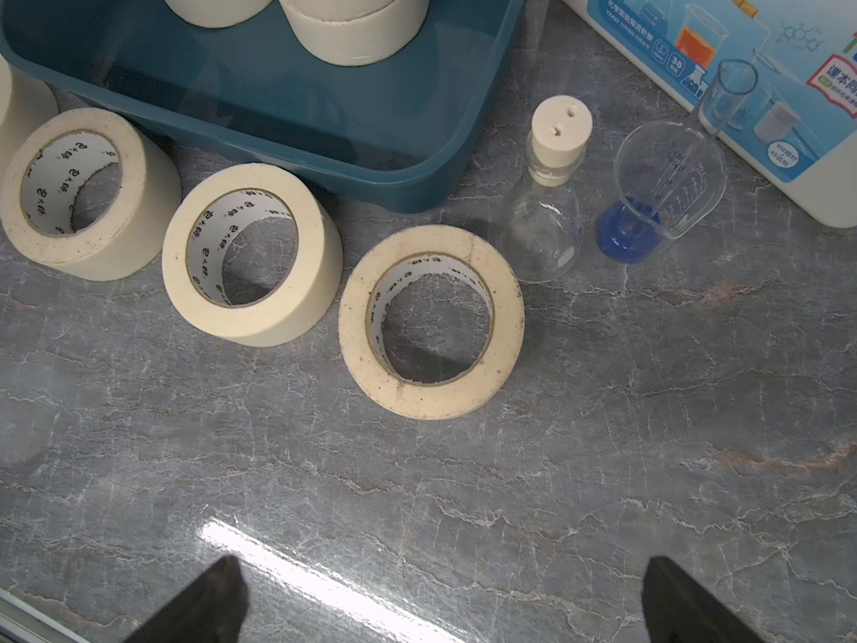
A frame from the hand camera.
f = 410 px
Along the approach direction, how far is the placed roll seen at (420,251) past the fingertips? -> approx. 19.9 centimeters
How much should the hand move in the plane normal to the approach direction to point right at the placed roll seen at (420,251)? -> left 1.5 centimeters, then up 2.4 centimeters
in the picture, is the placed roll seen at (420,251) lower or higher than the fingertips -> higher
